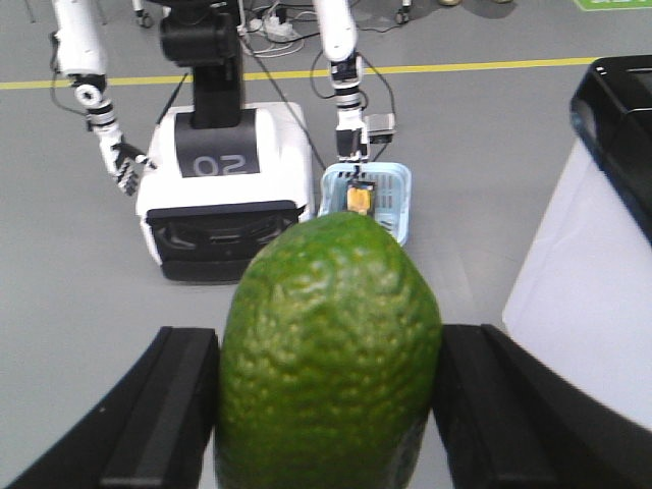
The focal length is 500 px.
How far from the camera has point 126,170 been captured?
1352mm

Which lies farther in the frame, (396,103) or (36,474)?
(396,103)

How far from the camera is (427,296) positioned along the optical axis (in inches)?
4.59

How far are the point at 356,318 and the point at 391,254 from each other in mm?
19

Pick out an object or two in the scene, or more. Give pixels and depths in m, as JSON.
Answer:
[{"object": "bumpy dark-green avocado-like fruit", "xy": [329, 351], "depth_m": 0.099}]

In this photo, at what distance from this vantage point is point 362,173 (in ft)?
4.17

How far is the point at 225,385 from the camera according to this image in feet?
0.36

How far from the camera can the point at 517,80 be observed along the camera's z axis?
7.186 feet

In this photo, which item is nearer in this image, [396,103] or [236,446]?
[236,446]

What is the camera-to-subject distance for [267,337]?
10.2cm

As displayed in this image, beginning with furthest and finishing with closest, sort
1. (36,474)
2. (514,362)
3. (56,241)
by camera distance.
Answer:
(56,241) → (514,362) → (36,474)

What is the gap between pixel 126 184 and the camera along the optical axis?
4.440 ft

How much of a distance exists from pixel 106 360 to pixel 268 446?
1359mm

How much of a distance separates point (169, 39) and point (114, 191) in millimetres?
849

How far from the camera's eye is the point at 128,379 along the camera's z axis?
3.91 inches

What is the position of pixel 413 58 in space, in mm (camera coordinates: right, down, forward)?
(408, -790, 2366)

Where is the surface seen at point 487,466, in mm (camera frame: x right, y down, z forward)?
(26, 38, 80)

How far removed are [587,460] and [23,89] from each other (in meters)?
2.68
